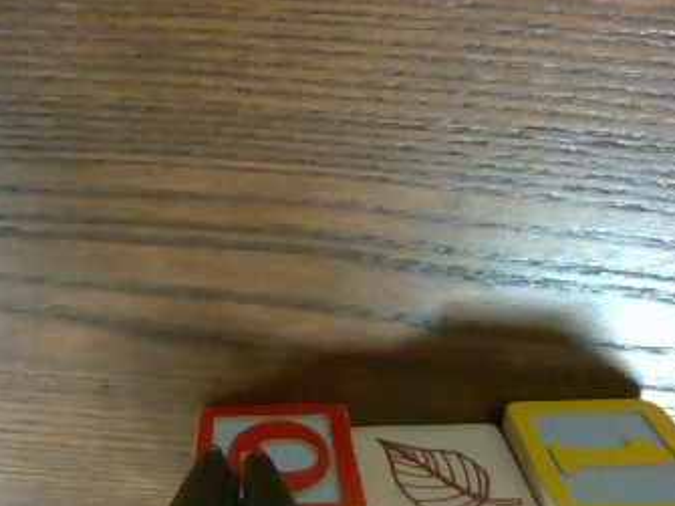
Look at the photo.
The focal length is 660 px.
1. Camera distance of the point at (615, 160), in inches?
4.7 in
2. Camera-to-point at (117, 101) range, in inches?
4.0 in
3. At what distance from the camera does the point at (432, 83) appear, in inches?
4.3 in
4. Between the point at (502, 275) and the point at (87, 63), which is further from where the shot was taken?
the point at (502, 275)
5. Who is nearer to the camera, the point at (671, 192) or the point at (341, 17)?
the point at (341, 17)
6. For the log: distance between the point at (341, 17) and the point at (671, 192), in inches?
2.6 in
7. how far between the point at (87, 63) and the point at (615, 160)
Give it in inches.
3.5 in
